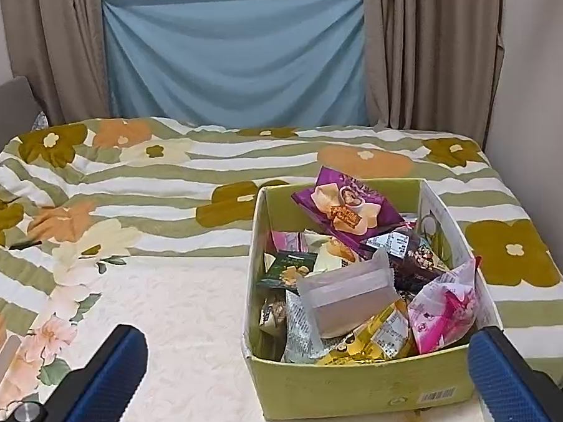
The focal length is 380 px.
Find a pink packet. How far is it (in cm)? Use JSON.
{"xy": [447, 307], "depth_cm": 34.2}
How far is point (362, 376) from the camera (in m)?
0.319
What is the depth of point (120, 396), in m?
0.087
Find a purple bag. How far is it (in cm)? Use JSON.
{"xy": [348, 211], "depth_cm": 46.6}
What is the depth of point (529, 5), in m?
1.001
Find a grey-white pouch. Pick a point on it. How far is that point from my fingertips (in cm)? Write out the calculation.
Where the fingertips would meet: pixel (308, 328), depth ~ 12.9 cm
Grey-white pouch: pixel (351, 298), depth ~ 36.8 cm
Ahead = object depth - fingertip depth = 36.8 - 12.9 = 23.9 cm
Right of the fingertips ~ 4.4 cm
Down from the fingertips ~ 3.7 cm
Total distance = sqrt(ahead**2 + right**2 + down**2) = sqrt(23.9**2 + 4.4**2 + 3.7**2) = 24.6 cm
